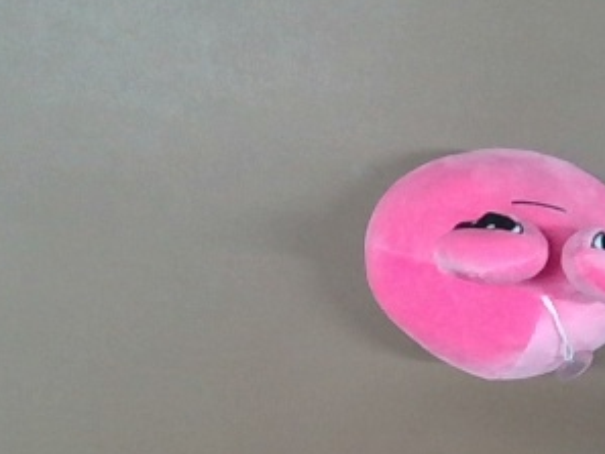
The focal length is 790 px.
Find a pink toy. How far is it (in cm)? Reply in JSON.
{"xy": [508, 261], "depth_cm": 41.1}
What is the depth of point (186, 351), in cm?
61.1
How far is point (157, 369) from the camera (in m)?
0.615
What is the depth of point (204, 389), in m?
0.618
